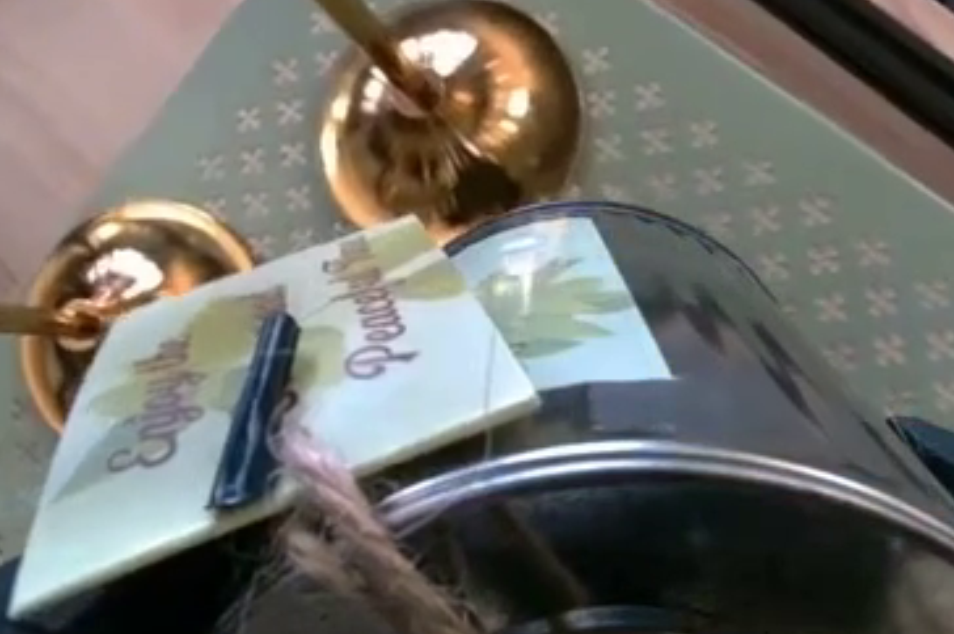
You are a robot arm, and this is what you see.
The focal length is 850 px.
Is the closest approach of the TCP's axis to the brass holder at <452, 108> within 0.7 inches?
no
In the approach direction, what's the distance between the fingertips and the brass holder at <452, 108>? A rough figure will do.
The brass holder at <452, 108> is 10 centimeters ahead.
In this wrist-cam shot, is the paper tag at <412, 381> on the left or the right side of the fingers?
Should be left.
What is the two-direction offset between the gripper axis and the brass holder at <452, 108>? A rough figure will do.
The gripper should go 3 centimeters left and 3 centimeters up.
